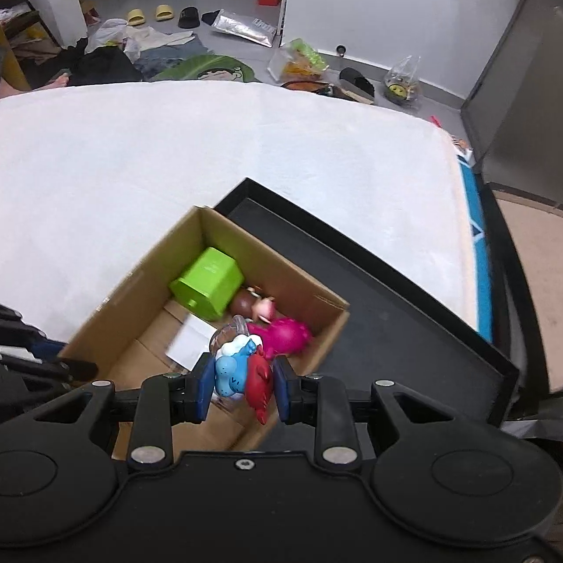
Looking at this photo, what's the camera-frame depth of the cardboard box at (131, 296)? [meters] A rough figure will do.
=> 0.27
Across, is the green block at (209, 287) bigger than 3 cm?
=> yes
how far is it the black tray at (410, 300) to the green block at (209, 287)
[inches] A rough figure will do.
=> 9
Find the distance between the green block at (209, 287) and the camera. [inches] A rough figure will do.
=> 11
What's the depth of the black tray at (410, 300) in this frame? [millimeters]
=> 343
